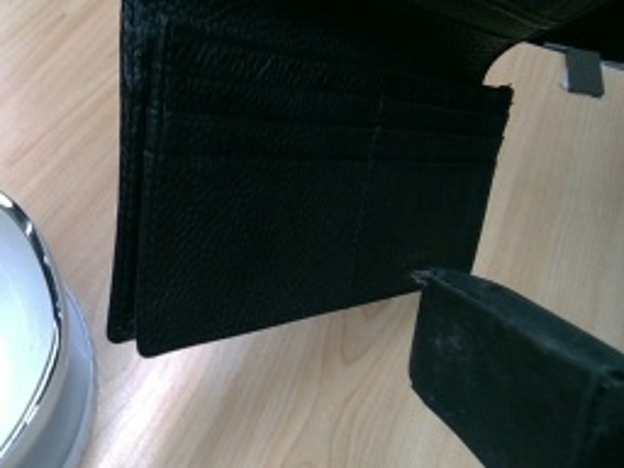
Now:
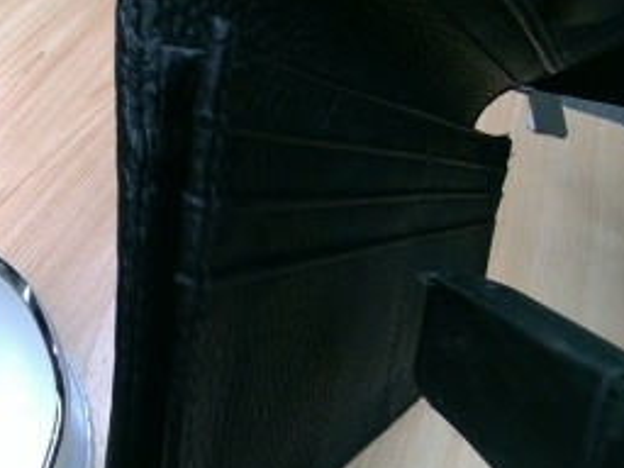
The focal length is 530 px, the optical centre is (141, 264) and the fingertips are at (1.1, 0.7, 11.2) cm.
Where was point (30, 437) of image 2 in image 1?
[29, 365]
